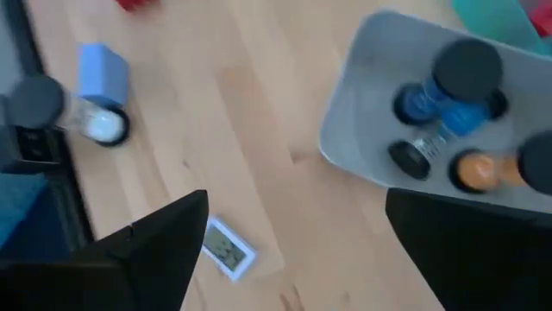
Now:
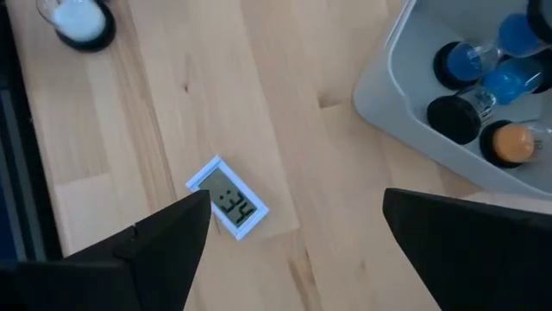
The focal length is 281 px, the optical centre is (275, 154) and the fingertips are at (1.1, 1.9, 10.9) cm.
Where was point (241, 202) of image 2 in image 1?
[234, 250]
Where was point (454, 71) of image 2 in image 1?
[408, 112]
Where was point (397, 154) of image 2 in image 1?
[367, 194]
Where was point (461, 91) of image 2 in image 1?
[420, 128]
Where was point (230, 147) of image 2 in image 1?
[223, 205]
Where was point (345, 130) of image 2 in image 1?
[317, 179]
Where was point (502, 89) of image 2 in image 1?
[456, 124]
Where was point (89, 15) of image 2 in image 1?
[111, 123]
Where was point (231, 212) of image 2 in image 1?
[227, 259]
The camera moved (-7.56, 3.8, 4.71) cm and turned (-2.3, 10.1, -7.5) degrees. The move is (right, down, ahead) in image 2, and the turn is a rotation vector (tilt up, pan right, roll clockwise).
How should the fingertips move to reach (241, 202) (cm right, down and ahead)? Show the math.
Match in image 1: (234, 250)
Lens distortion: small
With the camera's turn undone = (234, 250) rotated by (2.3, -10.1, 7.5) degrees = (170, 232)
Shift in x = 170 - 241 = -71 px
Pixels from centre = 170 - 275 = -105 px
Depth = (focal length · move right - pixels from centre · move ahead) / shift = (281 · (-7.56) - (-105) · 4.71) / (-71) = (-2124.36 - (-494.55)) / (-71) = -1629.81 / (-71) = 23.0 cm
Right of the camera = (x - centre x) · depth / focal length = (241 - 275) · 23.0 / 281 = -2.8 cm
Down from the camera = (y - centre y) · depth / focal length = (202 - 154) · 23.0 / 281 = 3.9 cm
From the fingertips = (right, down, depth) - fingertips = (-2.8, 3.9, 23.0) - (1.1, 1.9, 10.9) = (-3.9, 2.0, 12.1) cm
Is that point where the fingertips would close? no
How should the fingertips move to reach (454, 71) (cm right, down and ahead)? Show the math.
Match in image 1: (408, 112)
Lens distortion: small
With the camera's turn undone = (408, 112) rotated by (2.3, -10.1, 7.5) degrees = (357, 117)
Shift in x = 357 - 454 = -97 px
Pixels from centre = 357 - 275 = 82 px
Depth = (focal length · move right - pixels from centre · move ahead) / shift = (281 · (-7.56) - 82 · 4.71) / (-97) = (-2124.36 - 386.22) / (-97) = -2510.58 / (-97) = 25.9 cm
Right of the camera ≈ 16.8 cm
Down from the camera ≈ -7.8 cm
From the fingertips = (right, down, depth) - fingertips = (16.8, -7.8, 25.9) - (1.1, 1.9, 10.9) = (15.7, -9.7, 15.0) cm
Is that point where the fingertips would close? no
